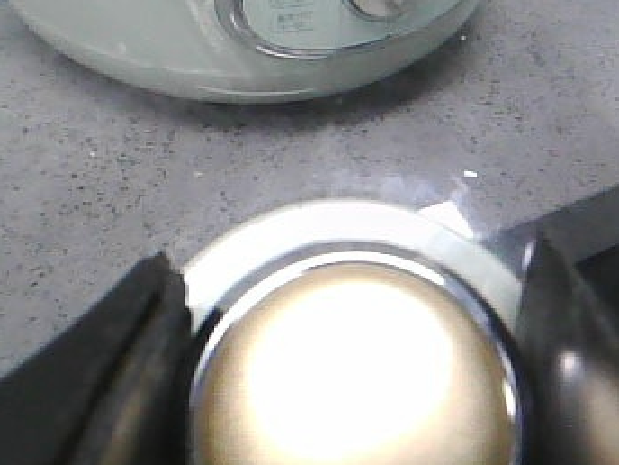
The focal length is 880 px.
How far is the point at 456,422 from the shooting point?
10.7 cm

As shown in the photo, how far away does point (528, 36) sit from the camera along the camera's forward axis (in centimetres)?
43.9

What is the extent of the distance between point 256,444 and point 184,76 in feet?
0.889

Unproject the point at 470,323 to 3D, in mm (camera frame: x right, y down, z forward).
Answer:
(20, 11, 112)

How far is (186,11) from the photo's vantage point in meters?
0.335

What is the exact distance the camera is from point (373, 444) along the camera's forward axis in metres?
0.106

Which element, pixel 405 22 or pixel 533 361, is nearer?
pixel 533 361

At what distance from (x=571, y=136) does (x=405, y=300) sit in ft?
0.997

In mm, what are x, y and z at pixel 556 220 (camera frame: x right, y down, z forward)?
(102, -5, 359)

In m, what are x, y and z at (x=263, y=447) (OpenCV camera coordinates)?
(-0.005, 0.025, 0.107)

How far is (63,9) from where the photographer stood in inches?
14.10

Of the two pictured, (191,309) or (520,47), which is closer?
(191,309)

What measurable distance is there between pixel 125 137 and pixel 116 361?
11.82 inches

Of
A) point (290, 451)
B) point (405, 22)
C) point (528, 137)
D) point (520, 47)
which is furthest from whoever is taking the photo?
point (520, 47)

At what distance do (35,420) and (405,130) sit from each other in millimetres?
323

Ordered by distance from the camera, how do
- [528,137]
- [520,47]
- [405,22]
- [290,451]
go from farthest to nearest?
[520,47]
[528,137]
[405,22]
[290,451]

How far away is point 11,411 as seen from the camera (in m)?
0.083

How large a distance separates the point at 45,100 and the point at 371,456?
331 millimetres

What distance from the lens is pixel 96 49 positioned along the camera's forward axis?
364mm

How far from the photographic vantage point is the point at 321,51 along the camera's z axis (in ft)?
1.138

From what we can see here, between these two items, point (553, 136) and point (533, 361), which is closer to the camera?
point (533, 361)

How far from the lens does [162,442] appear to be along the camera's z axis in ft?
0.356

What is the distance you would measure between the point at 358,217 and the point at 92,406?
0.053 meters
